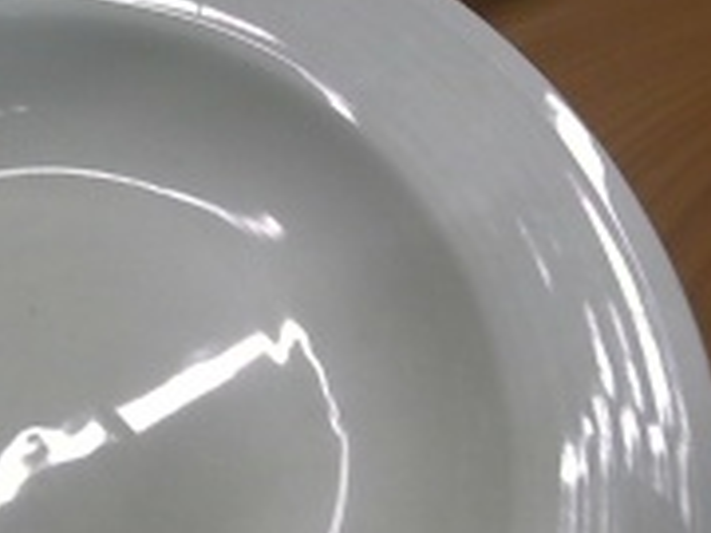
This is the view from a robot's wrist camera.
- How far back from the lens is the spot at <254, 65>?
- 16.3 centimeters
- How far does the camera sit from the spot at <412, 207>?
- 15.6 centimeters
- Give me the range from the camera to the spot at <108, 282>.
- 15.8 centimeters
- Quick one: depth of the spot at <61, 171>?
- 16.4 centimeters
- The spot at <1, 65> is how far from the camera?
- 15.8 centimeters
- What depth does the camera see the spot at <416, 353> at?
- 15.3 centimeters
